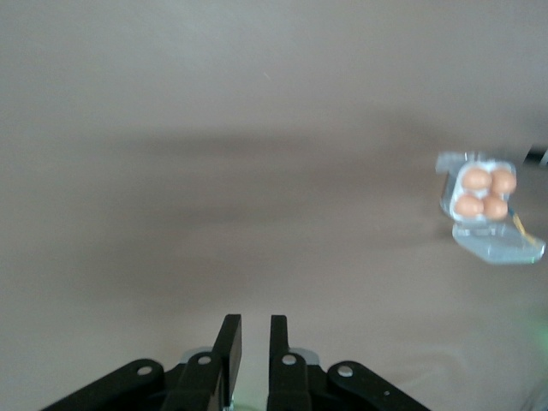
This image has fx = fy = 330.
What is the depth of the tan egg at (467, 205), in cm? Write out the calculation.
Actual size ~ 4.5 cm
Edges: (456, 200), (481, 213)
Size in the image = sqrt((481 - 456)**2 + (213 - 200)**2) = 28 px
Distance from the camera = focal length * actual size / size in the image = 330 * 4.5 / 28 = 53.0 cm
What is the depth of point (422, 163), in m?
0.543
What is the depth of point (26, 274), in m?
0.500
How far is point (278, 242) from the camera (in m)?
0.555
